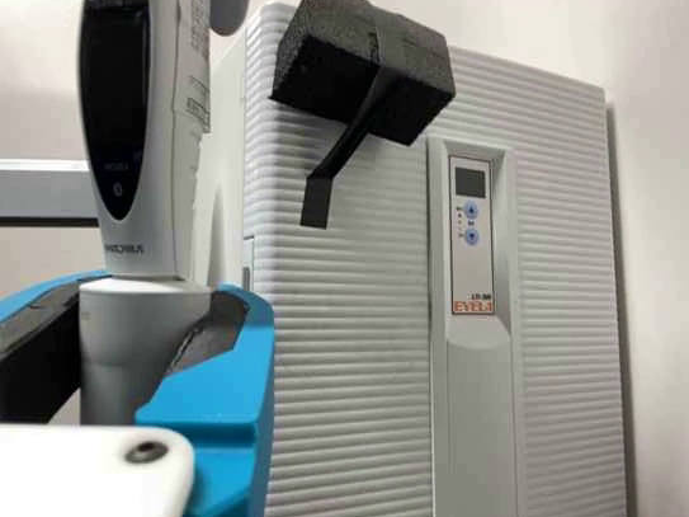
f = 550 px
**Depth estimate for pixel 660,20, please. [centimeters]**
46.4 centimeters.

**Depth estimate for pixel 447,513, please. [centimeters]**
37.2 centimeters.

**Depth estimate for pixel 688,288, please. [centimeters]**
43.1 centimeters.

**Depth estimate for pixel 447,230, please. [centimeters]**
39.2 centimeters.

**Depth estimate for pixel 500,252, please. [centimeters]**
40.5 centimeters.

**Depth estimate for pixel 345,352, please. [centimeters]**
36.0 centimeters.

